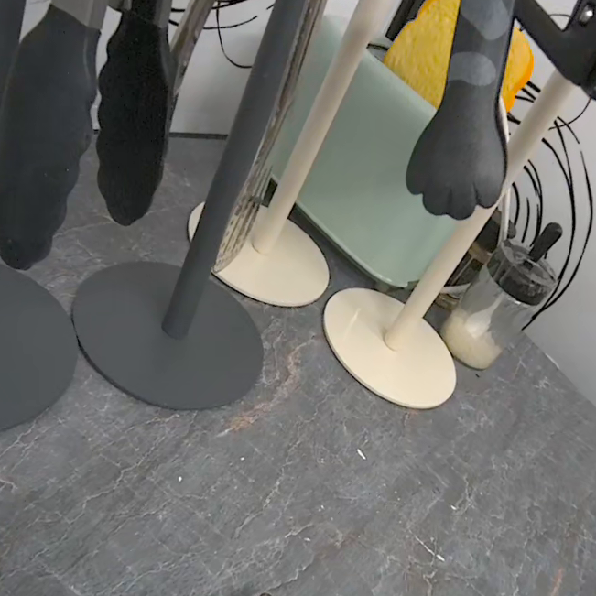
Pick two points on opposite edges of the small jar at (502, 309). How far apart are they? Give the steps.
Physical size ≈ 6.2 cm
Opposite edges: (469, 286), (524, 325)
Apparent size = √((524 − 469)² + (325 − 286)²) = 67 px
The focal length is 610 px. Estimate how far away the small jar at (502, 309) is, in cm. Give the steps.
Depth = focal length × physical size ÷ apparent size = 610 × 6.2 ÷ 67 = 56.4 cm
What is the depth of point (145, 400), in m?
0.405
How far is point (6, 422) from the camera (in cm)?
34.9
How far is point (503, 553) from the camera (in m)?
0.466
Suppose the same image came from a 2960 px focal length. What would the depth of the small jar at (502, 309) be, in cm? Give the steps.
Depth = focal length × physical size ÷ apparent size = 2960 × 6.2 ÷ 67 = 273.9 cm
